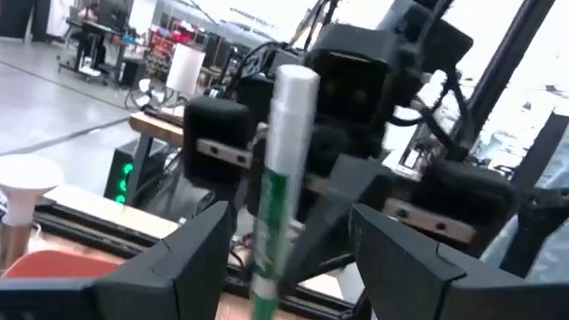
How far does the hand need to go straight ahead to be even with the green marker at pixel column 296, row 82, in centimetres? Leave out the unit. 1.1
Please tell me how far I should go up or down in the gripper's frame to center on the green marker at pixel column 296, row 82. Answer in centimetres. 4.6 up
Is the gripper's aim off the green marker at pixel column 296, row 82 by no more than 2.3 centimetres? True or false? False
